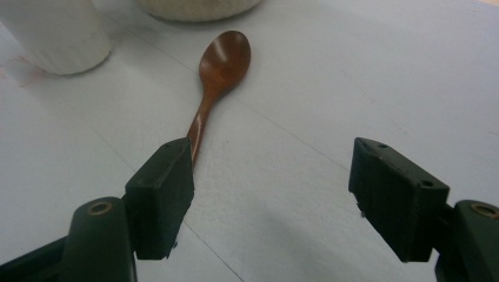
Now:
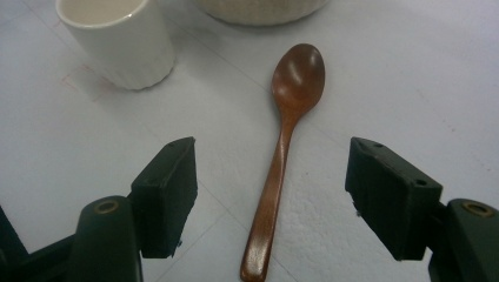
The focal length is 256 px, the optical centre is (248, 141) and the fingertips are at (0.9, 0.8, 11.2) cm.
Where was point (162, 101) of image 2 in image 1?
[93, 85]
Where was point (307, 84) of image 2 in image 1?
[232, 61]
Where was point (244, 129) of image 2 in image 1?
[169, 105]
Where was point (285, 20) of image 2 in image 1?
[218, 15]
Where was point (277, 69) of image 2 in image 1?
[205, 53]
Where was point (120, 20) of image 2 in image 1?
out of view
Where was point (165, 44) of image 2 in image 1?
[95, 29]
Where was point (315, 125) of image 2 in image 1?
[241, 100]
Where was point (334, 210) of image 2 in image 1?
[253, 174]
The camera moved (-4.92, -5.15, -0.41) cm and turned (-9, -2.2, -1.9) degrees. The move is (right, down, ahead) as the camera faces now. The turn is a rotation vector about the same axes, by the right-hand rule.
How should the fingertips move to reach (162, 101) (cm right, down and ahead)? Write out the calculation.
Same point in image 1: (93, 85)
Lens distortion: small
Without the rotation = (93, 85) rotated by (9, 2.2, 1.9) degrees = (102, 38)
Disparity in y = 38 - 101 = -63 px
Pixels from centre = 38 - 141 = -103 px
Depth = (focal length * move down - pixels from centre * move ahead) / disparity = (256 * (-5.15) - (-103) * (-0.41)) / (-63) = (-1318.4 - 42.23) / (-63) = -1360.63 / (-63) = 21.6 cm
Right of the camera = (x - centre x) * depth / focal length = (162 - 248) * 21.6 / 256 = -7.3 cm
Down from the camera = (y - centre y) * depth / focal length = (101 - 141) * 21.6 / 256 = -3.4 cm
Offset = (right, down, depth) - fingertips = (-7.3, -3.4, 21.6) - (0.9, 0.8, 11.2) = (-8.2, -4.2, 10.4) cm
Is that point where the fingertips would close? no
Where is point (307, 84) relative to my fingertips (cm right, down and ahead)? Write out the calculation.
Same point in image 1: (232, 61)
Lens distortion: small
Without the rotation = (232, 61) rotated by (9, 2.2, 1.9) degrees = (245, 14)
Disparity in y = 14 - 84 = -70 px
Pixels from centre = 14 - 141 = -127 px
Depth = (focal length * move down - pixels from centre * move ahead) / disparity = (256 * (-5.15) - (-127) * (-0.41)) / (-70) = (-1318.4 - 52.07) / (-70) = -1370.47 / (-70) = 19.6 cm
Right of the camera = (x - centre x) * depth / focal length = (307 - 248) * 19.6 / 256 = 4.5 cm
Down from the camera = (y - centre y) * depth / focal length = (84 - 141) * 19.6 / 256 = -4.4 cm
Offset = (right, down, depth) - fingertips = (4.5, -4.4, 19.6) - (0.9, 0.8, 11.2) = (3.6, -5.2, 8.4) cm
Is that point where the fingertips would close? no
